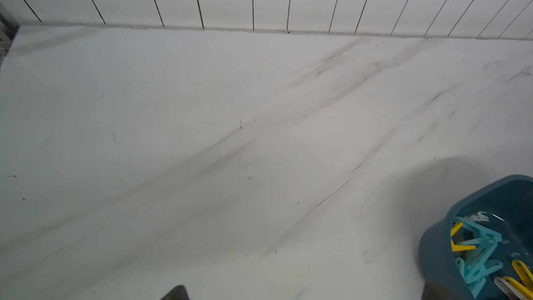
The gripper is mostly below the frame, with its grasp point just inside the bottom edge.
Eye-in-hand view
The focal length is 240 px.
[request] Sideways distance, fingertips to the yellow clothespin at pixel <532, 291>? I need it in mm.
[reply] 247 mm right, approximately.
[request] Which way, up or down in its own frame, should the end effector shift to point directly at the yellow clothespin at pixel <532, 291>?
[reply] It's down.
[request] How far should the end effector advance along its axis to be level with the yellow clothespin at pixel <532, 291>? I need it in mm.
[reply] 101 mm ahead.
